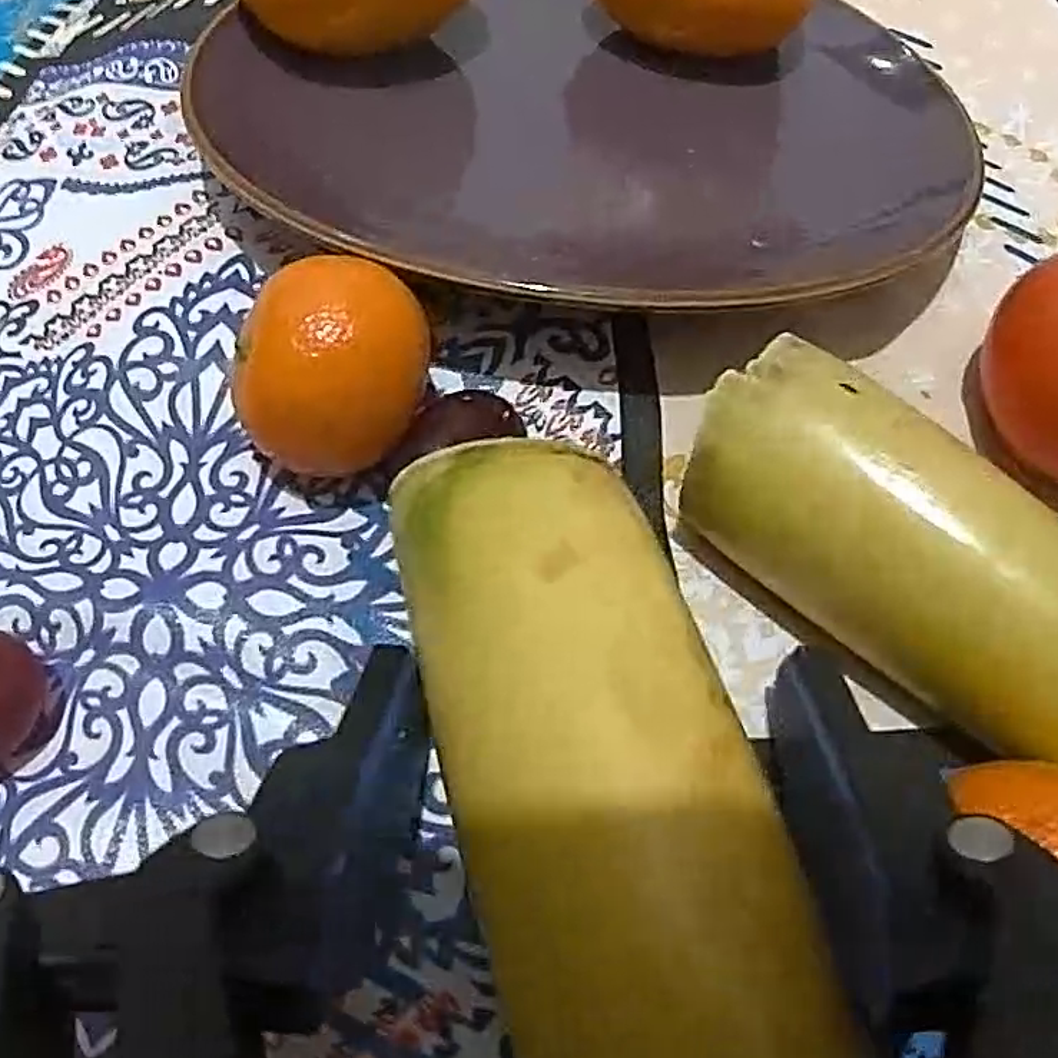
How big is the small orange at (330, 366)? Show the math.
True size ≈ 3.4 cm
Endpoints: (312, 475), (350, 257)
Size in pixels = √((350 - 312)² + (475 - 257)²) = 221 px
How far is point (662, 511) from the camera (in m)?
0.141
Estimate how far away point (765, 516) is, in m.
0.120
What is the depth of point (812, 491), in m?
0.117
